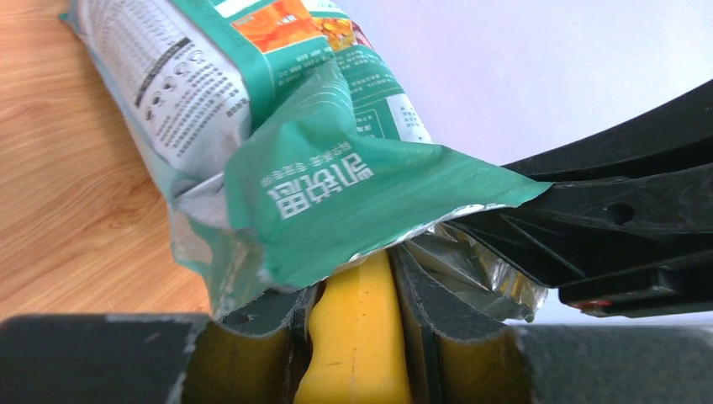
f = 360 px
What distance is pixel (x=650, y=213) from the camera at?
About 11.7 cm
What distance is pixel (x=527, y=85) from the camera at?
About 57.7 cm
What distance is pixel (x=479, y=79) from the camera at?
About 60.1 cm
What distance is pixel (x=190, y=29) from the camera at?
About 21.2 cm
What distance is pixel (x=678, y=223) from the camera at?
About 11.1 cm
